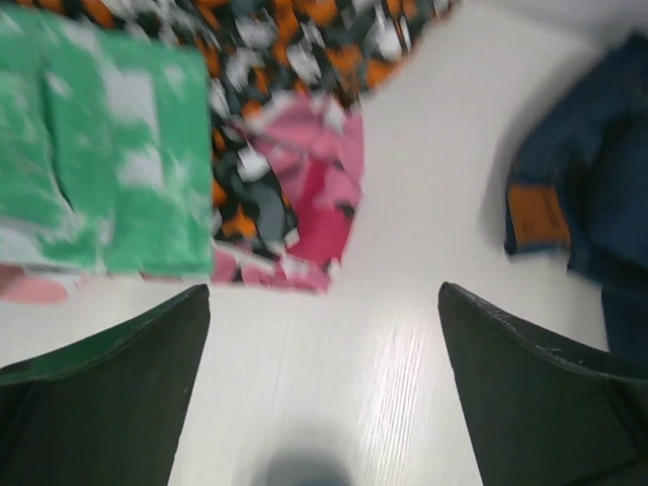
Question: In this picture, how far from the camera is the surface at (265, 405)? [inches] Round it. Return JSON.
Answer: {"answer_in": 17}

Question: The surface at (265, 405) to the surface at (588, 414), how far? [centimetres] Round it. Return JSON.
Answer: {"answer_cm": 41}

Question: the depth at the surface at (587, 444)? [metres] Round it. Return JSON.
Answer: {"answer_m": 0.06}

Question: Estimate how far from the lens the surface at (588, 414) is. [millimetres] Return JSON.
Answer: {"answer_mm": 61}

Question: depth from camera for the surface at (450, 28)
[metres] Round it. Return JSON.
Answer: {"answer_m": 0.46}

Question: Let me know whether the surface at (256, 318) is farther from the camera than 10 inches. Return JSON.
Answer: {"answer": true}

